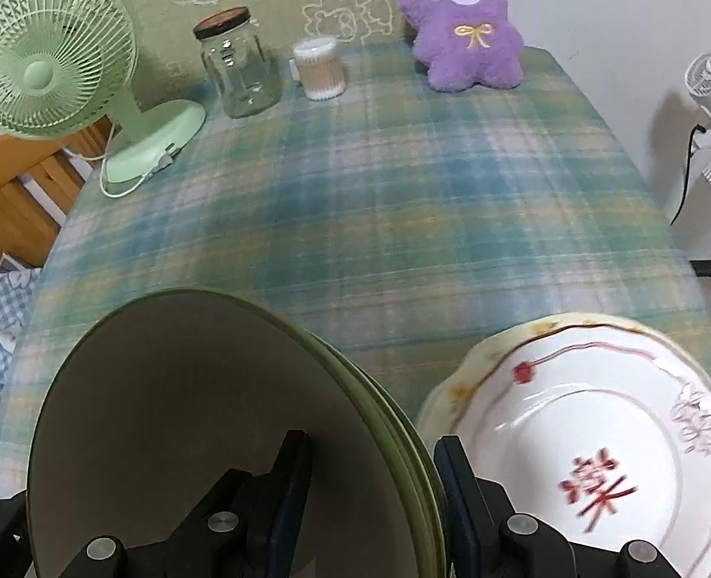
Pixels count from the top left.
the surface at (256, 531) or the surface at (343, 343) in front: The surface at (256, 531)
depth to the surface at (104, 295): 14.4 in
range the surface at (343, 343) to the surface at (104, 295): 10.4 in
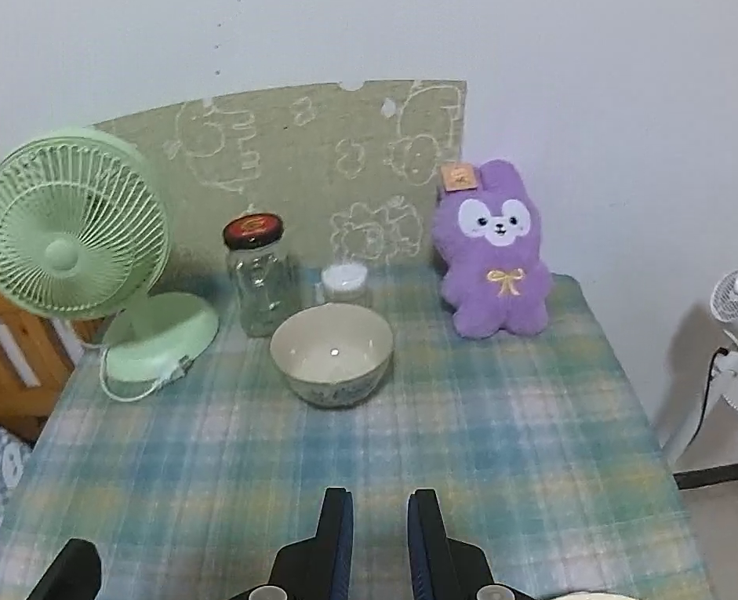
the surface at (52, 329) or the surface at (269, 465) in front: The surface at (269, 465)
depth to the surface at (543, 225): 26.0 in
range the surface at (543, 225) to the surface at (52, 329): 32.6 in
